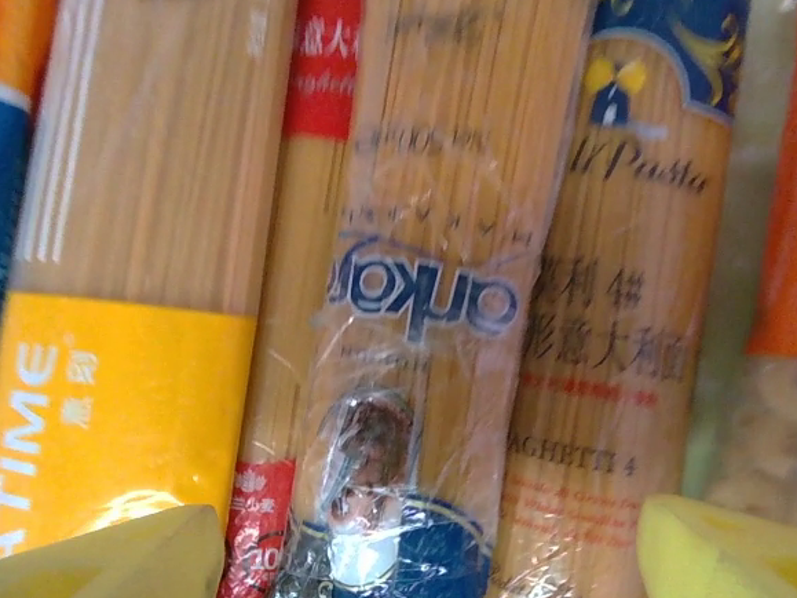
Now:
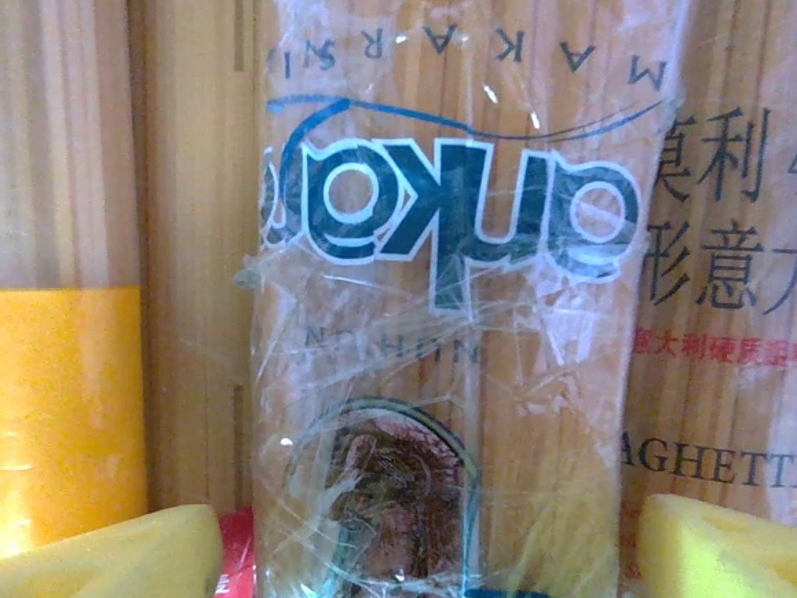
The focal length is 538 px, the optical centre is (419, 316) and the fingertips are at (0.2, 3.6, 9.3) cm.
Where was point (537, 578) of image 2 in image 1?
[447, 493]
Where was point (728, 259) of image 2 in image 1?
[574, 336]
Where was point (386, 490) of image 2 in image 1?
[372, 436]
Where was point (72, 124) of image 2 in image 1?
[241, 231]
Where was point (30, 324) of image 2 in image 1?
[203, 331]
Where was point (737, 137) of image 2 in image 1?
[580, 272]
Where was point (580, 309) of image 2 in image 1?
[480, 350]
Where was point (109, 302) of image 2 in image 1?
[242, 324]
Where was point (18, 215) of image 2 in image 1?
[208, 272]
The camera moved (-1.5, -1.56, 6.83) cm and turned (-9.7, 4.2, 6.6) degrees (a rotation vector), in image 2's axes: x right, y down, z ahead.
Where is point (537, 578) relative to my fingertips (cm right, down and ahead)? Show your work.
In image 1: (447, 493)
Lens distortion: small
Without the rotation = (447, 493) rotated by (9.7, -4.2, -6.6) degrees = (421, 394)
Parallax in y = 394 - 578 = -184 px
Pixels from centre = 394 - 316 = 78 px
Depth = (focal length * move down - pixels from centre * move ahead) / parallax = (538 * (-1.56) - 78 * 6.83) / (-184) = (-839.28 - 532.74) / (-184) = -1372.02 / (-184) = 7.5 cm
Right of the camera = (x - centre x) * depth / focal length = (537 - 419) * 7.5 / 538 = 1.6 cm
Down from the camera = (y - centre y) * depth / focal length = (578 - 316) * 7.5 / 538 = 3.7 cm
Offset = (right, down, depth) - fingertips = (1.6, 3.7, 7.5) - (0.2, 3.6, 9.3) = (1.4, 0.1, -1.8) cm
Would the fingertips close on that exact spot? yes
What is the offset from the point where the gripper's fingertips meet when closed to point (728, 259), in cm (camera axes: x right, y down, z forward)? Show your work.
In image 1: (574, 336)
Lens distortion: small
Without the rotation = (574, 336) rotated by (9.7, -4.2, -6.6) degrees = (530, 229)
Parallax in x = 530 - 728 = -198 px
Pixels from centre = 530 - 419 = 111 px
Depth = (focal length * move right - pixels from centre * move ahead) / parallax = (538 * (-1.5) - 111 * 6.83) / (-198) = (-807 - 758.13) / (-198) = -1565.13 / (-198) = 7.9 cm
Right of the camera = (x - centre x) * depth / focal length = (728 - 419) * 7.9 / 538 = 4.5 cm
Down from the camera = (y - centre y) * depth / focal length = (259 - 316) * 7.9 / 538 = -0.8 cm
Offset = (right, down, depth) - fingertips = (4.5, -0.8, 7.9) - (0.2, 3.6, 9.3) = (4.3, -4.4, -1.4) cm
Would the fingertips close on that exact spot? no
